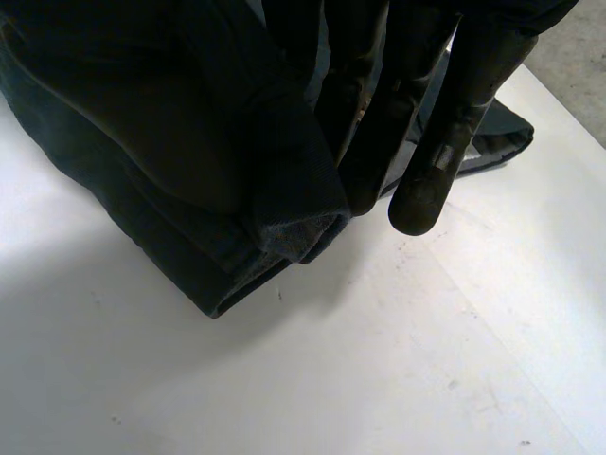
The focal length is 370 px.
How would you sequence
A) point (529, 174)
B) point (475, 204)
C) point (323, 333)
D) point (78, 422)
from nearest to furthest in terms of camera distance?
point (78, 422)
point (323, 333)
point (475, 204)
point (529, 174)

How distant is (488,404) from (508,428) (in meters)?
0.014

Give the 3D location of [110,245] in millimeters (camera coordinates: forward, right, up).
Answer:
(129, -66, -7)

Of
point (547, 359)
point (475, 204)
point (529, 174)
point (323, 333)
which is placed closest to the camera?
point (323, 333)

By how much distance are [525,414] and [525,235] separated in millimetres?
139

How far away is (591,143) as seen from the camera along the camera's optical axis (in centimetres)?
53.8

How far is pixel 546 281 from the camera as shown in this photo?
0.255 m

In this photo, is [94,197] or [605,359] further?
[605,359]

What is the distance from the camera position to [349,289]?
0.167m

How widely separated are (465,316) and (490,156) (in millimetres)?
151

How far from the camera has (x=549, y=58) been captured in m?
0.578

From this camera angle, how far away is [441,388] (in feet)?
0.534

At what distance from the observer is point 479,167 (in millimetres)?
290

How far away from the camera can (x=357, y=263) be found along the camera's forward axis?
178 millimetres

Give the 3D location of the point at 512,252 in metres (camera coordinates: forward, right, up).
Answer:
(0.253, 0.146, -0.019)

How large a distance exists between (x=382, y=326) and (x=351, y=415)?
0.137 ft

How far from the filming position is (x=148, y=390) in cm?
11.1

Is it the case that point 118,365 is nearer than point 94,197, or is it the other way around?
point 118,365

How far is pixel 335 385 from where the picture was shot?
0.139 meters

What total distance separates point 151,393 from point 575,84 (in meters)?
0.705

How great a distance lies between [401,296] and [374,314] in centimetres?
2.1

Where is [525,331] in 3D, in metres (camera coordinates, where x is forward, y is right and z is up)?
(0.214, 0.131, -0.062)

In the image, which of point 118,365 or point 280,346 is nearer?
point 118,365
